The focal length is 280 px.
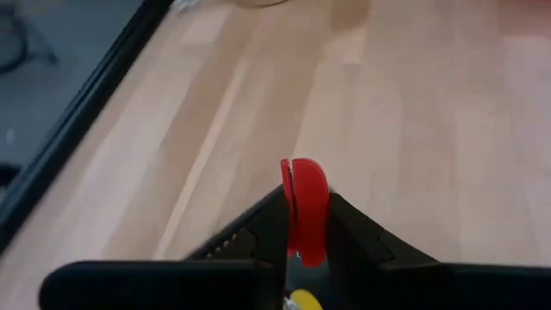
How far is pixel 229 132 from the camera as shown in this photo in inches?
11.18

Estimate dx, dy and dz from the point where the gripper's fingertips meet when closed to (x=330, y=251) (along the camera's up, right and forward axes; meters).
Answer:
(-0.011, 0.007, -0.021)

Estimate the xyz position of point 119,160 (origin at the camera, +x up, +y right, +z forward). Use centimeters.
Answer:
(-0.3, -16.5, 28.7)

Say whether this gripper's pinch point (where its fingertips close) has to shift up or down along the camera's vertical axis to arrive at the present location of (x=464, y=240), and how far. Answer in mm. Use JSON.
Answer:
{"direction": "down", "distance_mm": 42}

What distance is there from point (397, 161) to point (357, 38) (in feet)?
0.546

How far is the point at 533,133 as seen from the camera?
23.7cm

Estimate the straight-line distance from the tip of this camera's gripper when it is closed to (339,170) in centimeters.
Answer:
14.4

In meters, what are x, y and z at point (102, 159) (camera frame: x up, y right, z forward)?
(-0.002, -0.184, 0.291)

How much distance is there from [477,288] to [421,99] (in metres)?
0.272

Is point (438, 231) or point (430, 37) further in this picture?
point (430, 37)

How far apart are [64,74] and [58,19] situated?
72.7 cm

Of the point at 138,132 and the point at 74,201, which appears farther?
the point at 138,132

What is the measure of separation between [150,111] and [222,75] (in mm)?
92

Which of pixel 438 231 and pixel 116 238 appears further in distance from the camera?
pixel 116 238

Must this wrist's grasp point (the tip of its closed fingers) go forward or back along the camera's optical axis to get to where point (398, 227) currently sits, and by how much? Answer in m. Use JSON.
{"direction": "forward", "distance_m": 0.106}

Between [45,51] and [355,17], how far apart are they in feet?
8.091

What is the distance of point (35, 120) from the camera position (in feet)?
5.334

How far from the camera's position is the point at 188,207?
0.250 metres

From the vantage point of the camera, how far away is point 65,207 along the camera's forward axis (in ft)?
0.882

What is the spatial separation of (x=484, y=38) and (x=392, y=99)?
0.133 metres

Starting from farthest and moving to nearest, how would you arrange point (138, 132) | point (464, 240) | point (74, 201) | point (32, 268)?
point (138, 132) > point (74, 201) > point (32, 268) > point (464, 240)

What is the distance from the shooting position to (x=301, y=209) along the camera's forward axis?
99mm

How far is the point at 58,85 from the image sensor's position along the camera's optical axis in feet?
5.758

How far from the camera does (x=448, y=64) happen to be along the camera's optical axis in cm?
28.7

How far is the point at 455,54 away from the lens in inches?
11.50

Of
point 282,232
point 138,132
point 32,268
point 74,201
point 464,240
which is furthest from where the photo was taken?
point 138,132

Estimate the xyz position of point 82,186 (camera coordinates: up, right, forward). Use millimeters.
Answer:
(-28, -197, 278)
